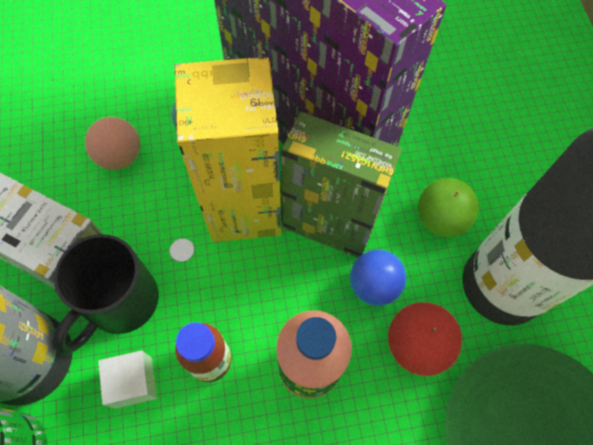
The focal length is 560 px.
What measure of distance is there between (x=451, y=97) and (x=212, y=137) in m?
0.373

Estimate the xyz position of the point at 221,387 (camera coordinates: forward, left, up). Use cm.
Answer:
(53.4, 7.2, -15.8)

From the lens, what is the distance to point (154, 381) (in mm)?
535

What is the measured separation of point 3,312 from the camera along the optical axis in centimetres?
41.4

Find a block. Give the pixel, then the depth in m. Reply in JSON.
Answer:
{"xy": [127, 380], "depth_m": 0.497}

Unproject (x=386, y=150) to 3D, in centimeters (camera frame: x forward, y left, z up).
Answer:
(44.5, -7.3, 5.8)

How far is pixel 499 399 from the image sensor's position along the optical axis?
52.8cm

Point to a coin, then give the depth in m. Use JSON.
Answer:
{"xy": [182, 250], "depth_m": 0.586}

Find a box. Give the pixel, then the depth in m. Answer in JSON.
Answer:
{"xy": [336, 56], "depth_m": 0.434}

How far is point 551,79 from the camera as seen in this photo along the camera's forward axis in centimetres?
68.2

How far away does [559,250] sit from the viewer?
39.5cm

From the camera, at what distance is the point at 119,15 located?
712mm

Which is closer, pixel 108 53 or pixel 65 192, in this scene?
pixel 65 192

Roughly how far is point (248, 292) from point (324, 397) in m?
0.128

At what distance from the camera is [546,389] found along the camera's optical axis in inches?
20.92

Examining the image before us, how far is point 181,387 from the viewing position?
0.533 meters

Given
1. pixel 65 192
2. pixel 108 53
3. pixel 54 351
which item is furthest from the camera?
pixel 108 53

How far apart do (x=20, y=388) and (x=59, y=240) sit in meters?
0.131

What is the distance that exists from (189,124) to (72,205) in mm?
262
